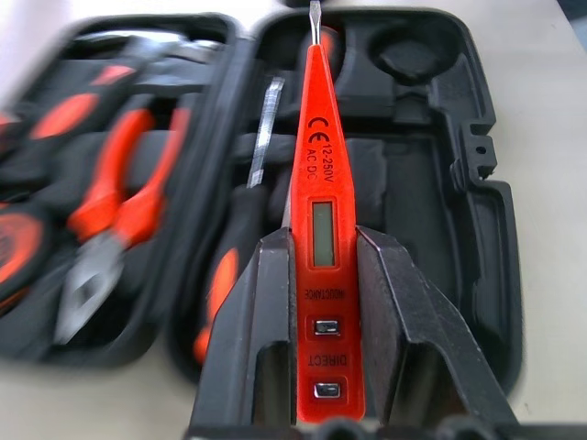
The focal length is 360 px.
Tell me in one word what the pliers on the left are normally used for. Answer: Gripping
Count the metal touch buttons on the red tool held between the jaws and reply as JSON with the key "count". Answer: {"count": 2}
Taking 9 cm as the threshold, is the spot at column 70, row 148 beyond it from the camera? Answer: yes
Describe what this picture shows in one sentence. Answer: A gripper holds a red digital voltage tester with a screwdriver-like tip above an open black tool case containing pliers, a screwdriver and other tools.
